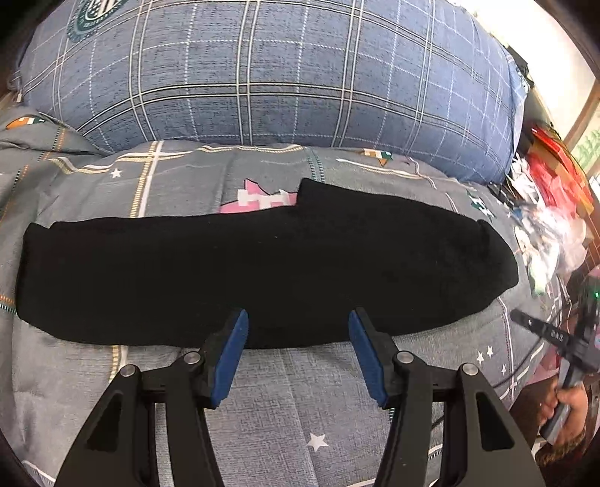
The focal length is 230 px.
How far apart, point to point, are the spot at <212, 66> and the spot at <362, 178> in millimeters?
about 267 mm
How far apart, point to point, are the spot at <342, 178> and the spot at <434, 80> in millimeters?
about 303 mm
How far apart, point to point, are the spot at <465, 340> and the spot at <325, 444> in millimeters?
about 188 mm
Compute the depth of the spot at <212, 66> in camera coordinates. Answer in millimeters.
about 219 mm
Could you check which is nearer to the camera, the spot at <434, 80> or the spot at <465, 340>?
the spot at <465, 340>
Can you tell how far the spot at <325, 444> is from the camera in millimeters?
about 127 mm
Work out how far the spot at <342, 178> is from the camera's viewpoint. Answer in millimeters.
about 293 mm
